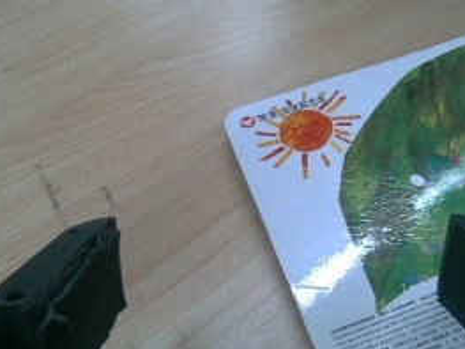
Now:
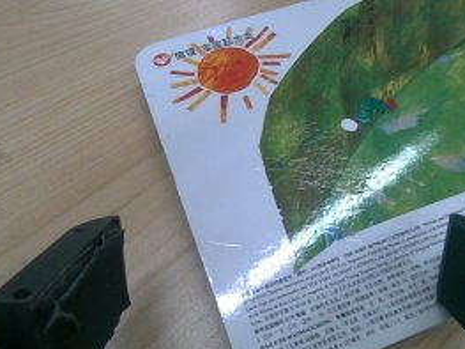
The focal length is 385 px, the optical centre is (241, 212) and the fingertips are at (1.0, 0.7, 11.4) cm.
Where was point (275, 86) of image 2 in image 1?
[349, 144]
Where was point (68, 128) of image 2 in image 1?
[167, 181]
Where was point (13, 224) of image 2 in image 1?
[128, 264]
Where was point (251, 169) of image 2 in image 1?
[332, 219]
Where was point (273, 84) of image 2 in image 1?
[346, 143]
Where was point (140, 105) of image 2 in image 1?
[227, 160]
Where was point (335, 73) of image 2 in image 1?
[401, 132]
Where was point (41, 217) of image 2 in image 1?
[151, 258]
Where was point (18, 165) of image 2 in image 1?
[128, 213]
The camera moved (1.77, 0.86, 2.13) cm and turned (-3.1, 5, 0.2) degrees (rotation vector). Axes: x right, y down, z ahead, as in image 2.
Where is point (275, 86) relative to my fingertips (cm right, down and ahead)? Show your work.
Same point in image 1: (349, 144)
Lens distortion: small
With the camera's turn undone = (349, 144) rotated by (3.1, -5, -0.2) degrees = (314, 124)
Disparity in x = 314 − 275 = 39 px
Pixels from centre = 314 − 241 = 73 px
Depth = (focal length × move right − pixels from centre × move ahead) / disparity = (385 × 1.77 − 73 × 2.13) / 39 = (681.45 − 155.49) / 39 = 525.96 / 39 = 13.5 cm
Right of the camera = (x − centre x) × depth / focal length = (275 − 241) × 13.5 / 385 = 1.2 cm
Down from the camera = (y − centre y) × depth / focal length = (86 − 212) × 13.5 / 385 = -4.4 cm
Offset = (right, down, depth) − fingertips = (1.2, -4.4, 13.5) − (1.0, 0.7, 11.4) = (0.2, -5.1, 2.1) cm
Would closing now pinch that exact spot? no
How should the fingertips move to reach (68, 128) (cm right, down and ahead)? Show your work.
Same point in image 1: (167, 181)
Lens distortion: small
With the camera's turn undone = (167, 181) rotated by (3.1, -5, -0.2) degrees = (131, 159)
Disparity in x = 131 − 68 = 63 px
Pixels from centre = 131 − 241 = -110 px
Depth = (focal length × move right − pixels from centre × move ahead) / disparity = (385 × 1.77 − (-110) × 2.13) / 63 = (681.45 − (-234.3)) / 63 = 915.75 / 63 = 14.5 cm
Right of the camera = (x − centre x) × depth / focal length = (68 − 241) × 14.5 / 385 = -6.5 cm
Down from the camera = (y − centre y) × depth / focal length = (128 − 212) × 14.5 / 385 = -3.2 cm
Offset = (right, down, depth) − fingertips = (-6.5, -3.2, 14.5) − (1.0, 0.7, 11.4) = (-7.5, -3.9, 3.1) cm
Would closing now pinch that exact spot? no
